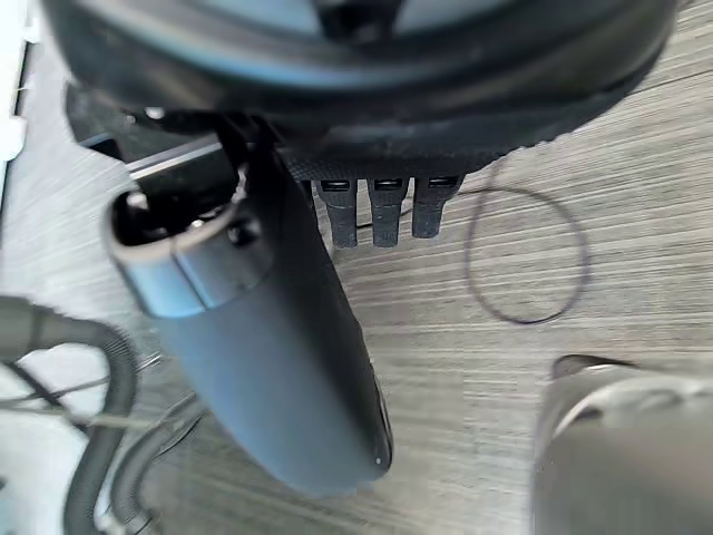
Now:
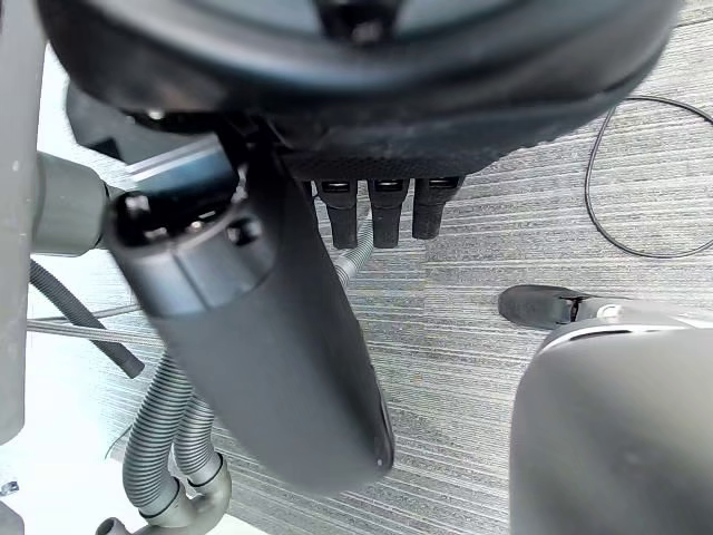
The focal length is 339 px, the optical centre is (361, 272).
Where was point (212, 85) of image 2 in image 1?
on the gripper
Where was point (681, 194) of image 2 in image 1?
[541, 266]
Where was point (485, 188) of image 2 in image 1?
[394, 264]
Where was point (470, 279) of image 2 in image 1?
[387, 344]
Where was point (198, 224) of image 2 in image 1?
on the gripper
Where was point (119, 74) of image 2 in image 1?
on the gripper
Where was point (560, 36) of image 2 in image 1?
on the gripper
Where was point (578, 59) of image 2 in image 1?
on the gripper
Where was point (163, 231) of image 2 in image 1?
on the gripper
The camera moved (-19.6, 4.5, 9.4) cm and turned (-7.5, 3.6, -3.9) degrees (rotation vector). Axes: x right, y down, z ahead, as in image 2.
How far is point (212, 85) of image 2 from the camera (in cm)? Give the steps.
Same point in image 1: it moves with the camera, so can't triangulate
Estimated depth ≈ 4.3 cm
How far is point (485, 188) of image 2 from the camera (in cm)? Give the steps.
Same point in image 1: (394, 264)
Lens distortion: small
With the camera's turn undone = (394, 264) rotated by (7.5, -3.6, 3.9) degrees = (375, 221)
Disparity in x = 375 - 485 = -110 px
Pixels from centre = 375 - 361 = 14 px
Depth = (focal length · move right - pixels from centre · move ahead) / disparity = (339 · (-19.6) - 14 · 9.4) / (-110) = (-6644.4 - 131.6) / (-110) = -6776 / (-110) = 61.6 cm
